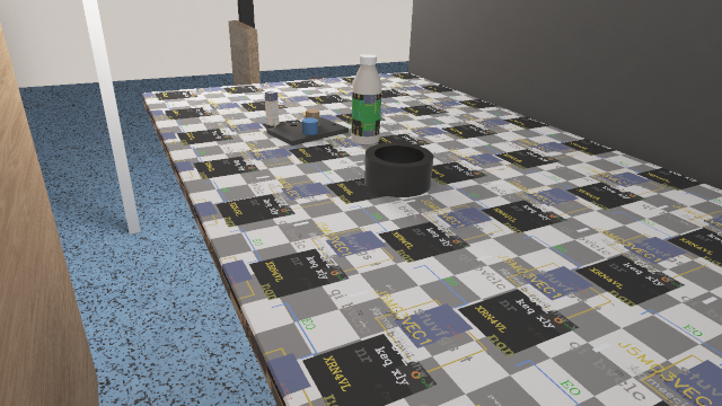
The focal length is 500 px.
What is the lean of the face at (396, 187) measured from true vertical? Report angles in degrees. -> 0°
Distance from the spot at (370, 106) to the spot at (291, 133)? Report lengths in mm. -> 161 millimetres
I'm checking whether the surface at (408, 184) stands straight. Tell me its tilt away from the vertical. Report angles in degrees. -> 0°
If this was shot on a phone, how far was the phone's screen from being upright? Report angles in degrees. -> 26°
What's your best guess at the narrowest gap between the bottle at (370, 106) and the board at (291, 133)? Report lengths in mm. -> 26 millimetres
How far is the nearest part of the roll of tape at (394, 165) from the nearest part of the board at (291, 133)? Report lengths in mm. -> 185 millimetres
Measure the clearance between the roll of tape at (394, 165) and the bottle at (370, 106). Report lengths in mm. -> 128 millimetres
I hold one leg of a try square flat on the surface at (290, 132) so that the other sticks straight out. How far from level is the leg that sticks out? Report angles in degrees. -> 90°
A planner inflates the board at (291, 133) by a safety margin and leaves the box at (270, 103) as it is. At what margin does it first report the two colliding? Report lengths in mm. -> 31 millimetres
